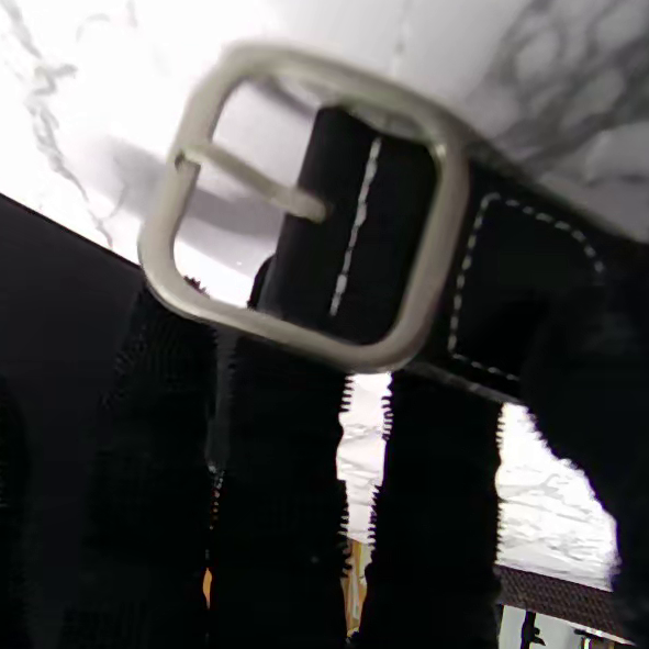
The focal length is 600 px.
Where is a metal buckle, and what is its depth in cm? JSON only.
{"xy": [256, 60], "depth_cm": 9.1}
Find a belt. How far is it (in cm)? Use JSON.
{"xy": [382, 300], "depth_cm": 8.9}
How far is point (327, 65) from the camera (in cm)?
8.9
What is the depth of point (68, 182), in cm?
14.1
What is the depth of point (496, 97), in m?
0.085
